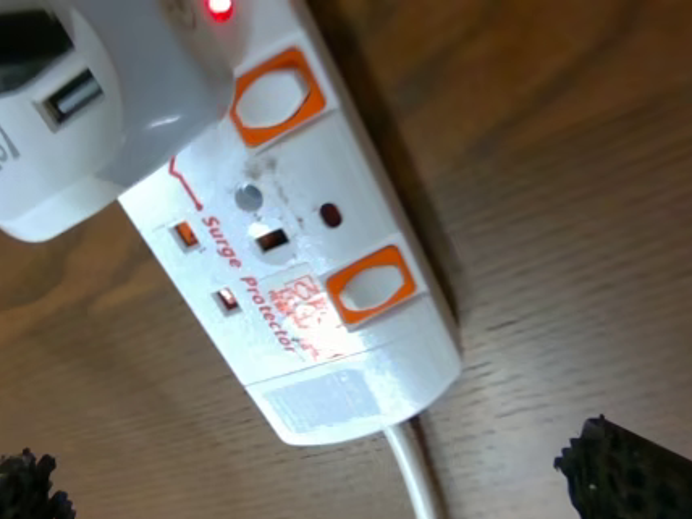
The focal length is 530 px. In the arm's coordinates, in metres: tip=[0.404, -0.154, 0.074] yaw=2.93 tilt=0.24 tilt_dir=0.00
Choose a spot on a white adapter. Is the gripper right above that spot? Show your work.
White adapter: pixel (194, 102)
Where the gripper would land: (341, 313)
Gap right in the image ≈ -0.026 m
Gap up in the image ≈ 0.060 m
Image right, in the arm's axes = (cos(yaw), sin(yaw)) = (cos(2.93), sin(2.93)) = (-0.978, 0.210)
Image up, in the arm's axes = (-sin(yaw), cos(yaw)) = (-0.210, -0.978)
Move = gap right × image right + gap up × image up = -0.026 × (-0.978, 0.210) + 0.060 × (-0.210, -0.978) = (0.013, -0.064) m
Goal = tip + move = (0.404, -0.154) + (0.013, -0.064) = (0.417, -0.218) m
Length of the move = √(0.013² + (-0.064)²) = 0.065 m
Lined up (within 0.02 m)? 0.065 ≥ 0.02, so no
